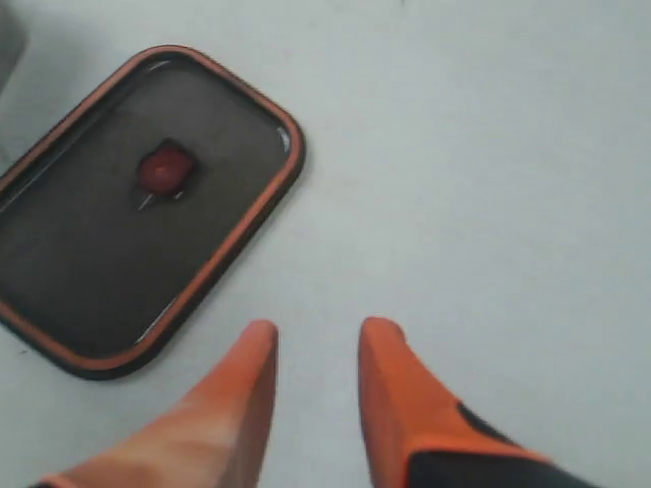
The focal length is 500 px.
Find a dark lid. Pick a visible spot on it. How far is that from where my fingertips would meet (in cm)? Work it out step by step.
Where the fingertips would meet: at (321, 355), depth ≈ 12.0 cm
Dark lid: at (112, 264), depth ≈ 32.7 cm
Forward = object depth - fingertip depth = 32.7 - 12.0 = 20.7 cm
Right of the fingertips ≈ -13.7 cm
Down from the fingertips ≈ -0.4 cm
Straight-line distance = √(forward² + right² + down²) = √(20.7² + (-13.7)² + (-0.4)²) = 24.8 cm
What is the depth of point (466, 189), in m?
0.387
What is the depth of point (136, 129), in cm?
36.3
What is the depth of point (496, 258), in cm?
37.1
